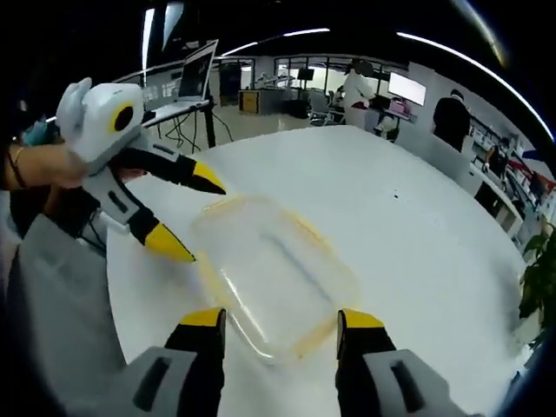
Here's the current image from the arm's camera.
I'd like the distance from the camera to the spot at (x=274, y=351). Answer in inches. Looks like 6.1 inches.
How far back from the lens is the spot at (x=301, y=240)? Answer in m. 0.271 metres, roughly.
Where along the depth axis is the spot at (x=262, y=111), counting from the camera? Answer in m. That's 3.806 metres.
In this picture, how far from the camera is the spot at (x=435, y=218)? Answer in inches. 13.6 inches, roughly.
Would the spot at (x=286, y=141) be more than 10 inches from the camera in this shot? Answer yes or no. yes
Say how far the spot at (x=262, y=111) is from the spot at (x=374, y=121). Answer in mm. It's about 2559 millimetres.
